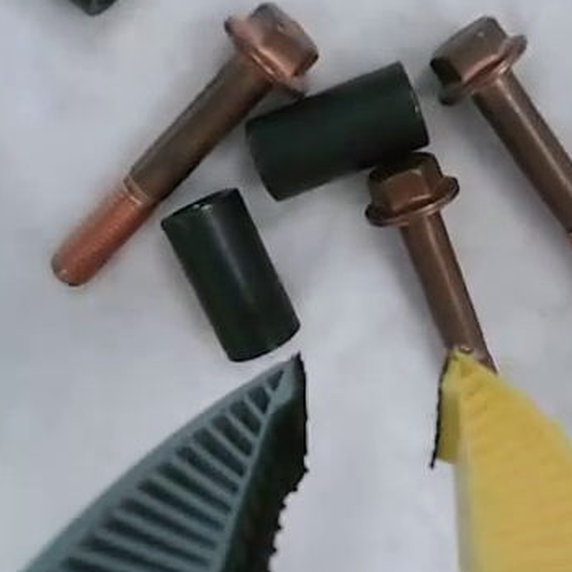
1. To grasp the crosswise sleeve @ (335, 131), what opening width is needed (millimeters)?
18
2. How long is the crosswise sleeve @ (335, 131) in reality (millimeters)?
37
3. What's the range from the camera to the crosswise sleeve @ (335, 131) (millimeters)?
154
